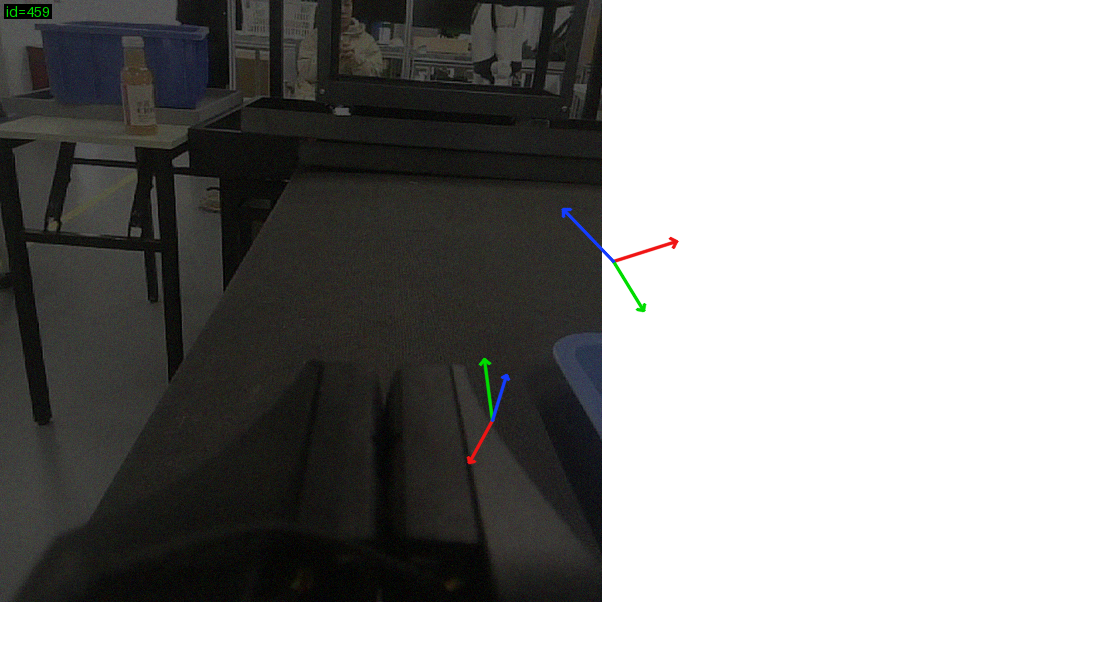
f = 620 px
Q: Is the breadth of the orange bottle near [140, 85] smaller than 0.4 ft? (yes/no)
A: yes
